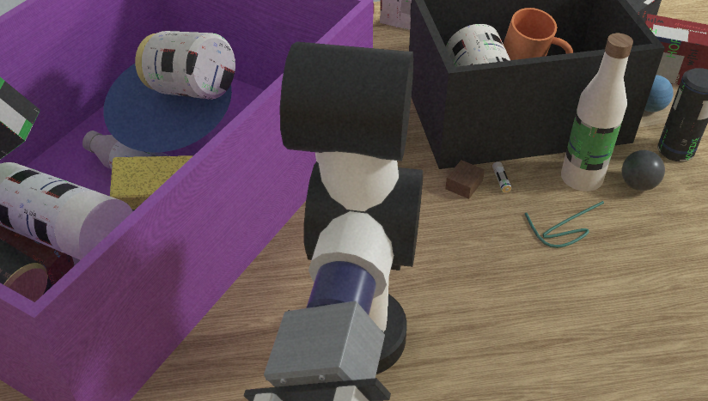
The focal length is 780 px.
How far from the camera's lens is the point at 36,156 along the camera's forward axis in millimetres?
1146

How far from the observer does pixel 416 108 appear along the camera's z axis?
4.005 feet

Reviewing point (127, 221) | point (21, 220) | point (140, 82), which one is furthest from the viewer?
point (140, 82)

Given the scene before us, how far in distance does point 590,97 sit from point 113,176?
24.07 inches

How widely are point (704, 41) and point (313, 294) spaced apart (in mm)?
894

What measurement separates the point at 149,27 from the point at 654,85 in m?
0.794

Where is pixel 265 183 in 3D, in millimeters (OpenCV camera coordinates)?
(-109, -21, 964)

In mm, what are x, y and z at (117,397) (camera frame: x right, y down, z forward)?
(-256, 214, 845)

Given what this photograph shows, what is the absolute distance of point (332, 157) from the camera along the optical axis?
61.0 cm

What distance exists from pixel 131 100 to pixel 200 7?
0.217 meters

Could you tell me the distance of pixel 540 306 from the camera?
0.957 metres

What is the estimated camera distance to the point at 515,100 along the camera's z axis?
1.061m

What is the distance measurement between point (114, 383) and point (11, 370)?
0.113 metres

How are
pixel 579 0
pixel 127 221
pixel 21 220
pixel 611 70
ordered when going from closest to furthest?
pixel 127 221, pixel 21 220, pixel 611 70, pixel 579 0

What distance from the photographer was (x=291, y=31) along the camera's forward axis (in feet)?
3.743

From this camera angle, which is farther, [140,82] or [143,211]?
[140,82]

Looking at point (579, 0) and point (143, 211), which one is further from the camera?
point (579, 0)

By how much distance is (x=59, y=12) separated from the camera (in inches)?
42.73

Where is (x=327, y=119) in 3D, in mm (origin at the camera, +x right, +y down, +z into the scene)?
(-19, -60, 576)

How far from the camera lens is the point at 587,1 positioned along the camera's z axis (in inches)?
47.16

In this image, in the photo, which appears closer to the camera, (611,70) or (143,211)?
(143,211)

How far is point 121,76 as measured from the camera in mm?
1097

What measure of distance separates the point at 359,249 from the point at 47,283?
48.5cm
